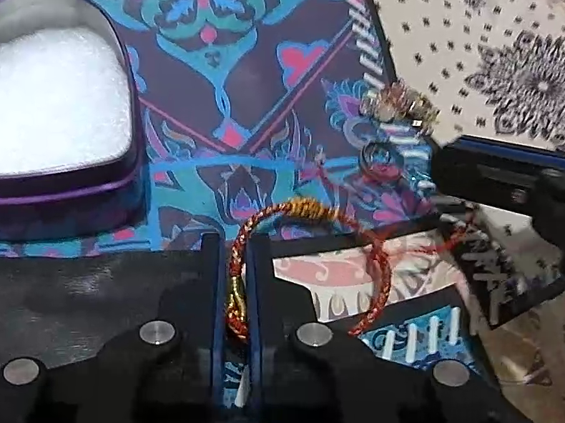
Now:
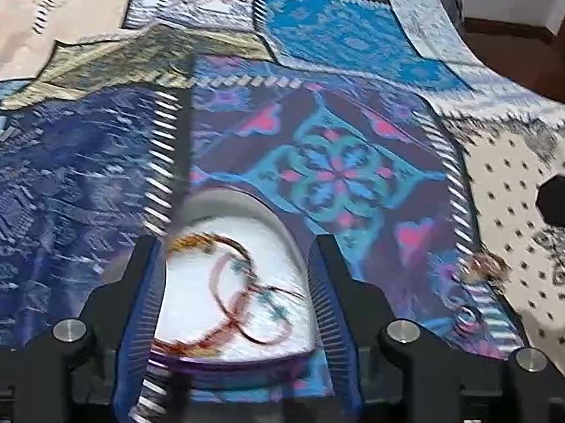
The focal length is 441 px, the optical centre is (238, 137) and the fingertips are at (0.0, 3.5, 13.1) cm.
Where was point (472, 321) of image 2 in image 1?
[389, 162]
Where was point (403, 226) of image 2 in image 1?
[287, 46]
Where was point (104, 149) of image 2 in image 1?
out of view
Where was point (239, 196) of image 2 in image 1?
out of view
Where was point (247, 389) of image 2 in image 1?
[55, 240]
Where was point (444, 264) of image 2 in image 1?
[346, 96]
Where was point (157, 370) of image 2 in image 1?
out of view
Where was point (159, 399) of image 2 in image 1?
out of view
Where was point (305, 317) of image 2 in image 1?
[121, 123]
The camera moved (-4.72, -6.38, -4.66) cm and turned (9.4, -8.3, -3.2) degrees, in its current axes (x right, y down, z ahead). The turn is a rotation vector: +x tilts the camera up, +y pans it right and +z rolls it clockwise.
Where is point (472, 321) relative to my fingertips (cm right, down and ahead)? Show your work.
Same point in image 1: (389, 162)
Lens distortion: too large to triangulate
Estimated depth ≈ 22.0 cm
Right of the camera ≈ 13.9 cm
Down from the camera ≈ 11.0 cm
Offset = (right, down, depth) - fingertips = (13.9, 11.0, 22.0) - (0.0, 3.5, 13.1) = (13.9, 7.5, 8.9) cm
Between the fingers? no
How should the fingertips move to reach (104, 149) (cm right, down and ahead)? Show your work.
Same point in image 1: out of view, so can't triangulate
Estimated depth ≈ 27.1 cm
Right of the camera ≈ -8.5 cm
Down from the camera ≈ 0.8 cm
Offset = (right, down, depth) - fingertips = (-8.5, 0.8, 27.1) - (0.0, 3.5, 13.1) = (-8.5, -2.7, 14.0) cm
Between the fingers? no
